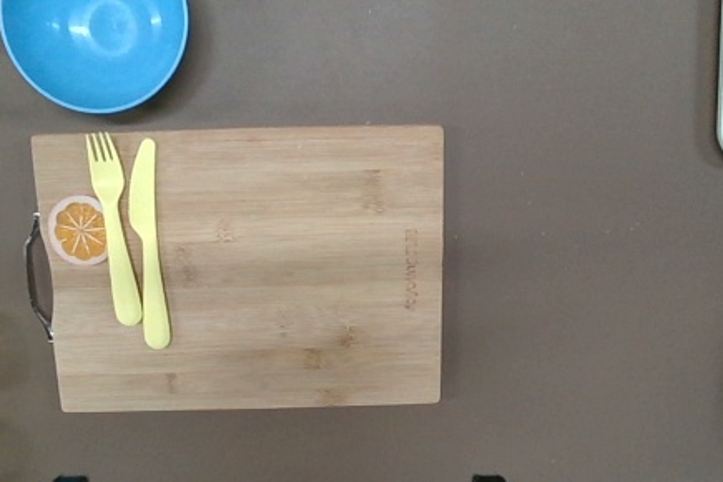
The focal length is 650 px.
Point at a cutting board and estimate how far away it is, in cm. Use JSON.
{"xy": [301, 235], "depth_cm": 52.6}
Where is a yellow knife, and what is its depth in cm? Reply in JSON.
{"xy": [142, 181], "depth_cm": 51.3}
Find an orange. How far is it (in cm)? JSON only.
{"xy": [75, 221], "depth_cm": 51.8}
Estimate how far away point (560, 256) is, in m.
0.55
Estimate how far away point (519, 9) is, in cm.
50.8
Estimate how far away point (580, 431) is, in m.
0.58
